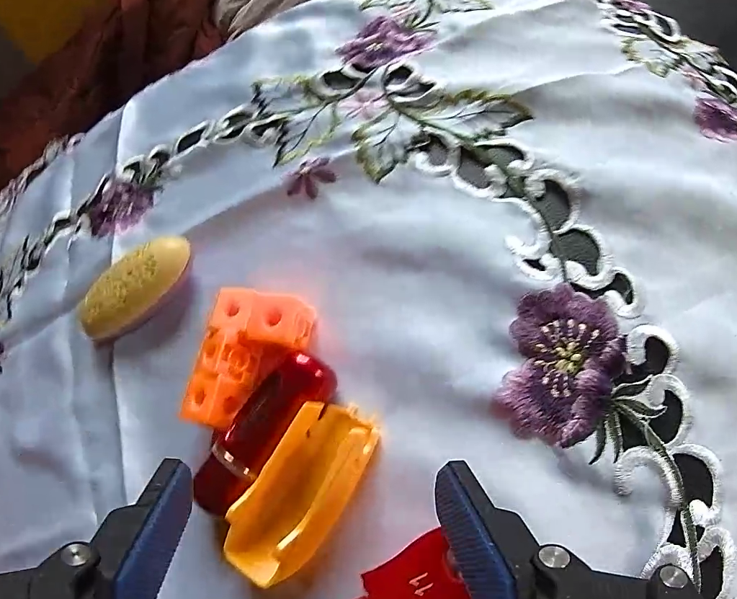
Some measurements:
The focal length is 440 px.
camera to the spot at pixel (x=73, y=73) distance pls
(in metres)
Its depth is about 0.490 metres.

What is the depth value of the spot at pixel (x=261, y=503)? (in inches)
5.5 inches or so.

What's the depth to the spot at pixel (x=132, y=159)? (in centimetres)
The depth is 28.8 centimetres.

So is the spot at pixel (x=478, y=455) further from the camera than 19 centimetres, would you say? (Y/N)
N

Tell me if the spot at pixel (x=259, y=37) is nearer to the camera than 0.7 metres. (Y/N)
Y

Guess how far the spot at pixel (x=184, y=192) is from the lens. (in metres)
That's 0.254 metres.

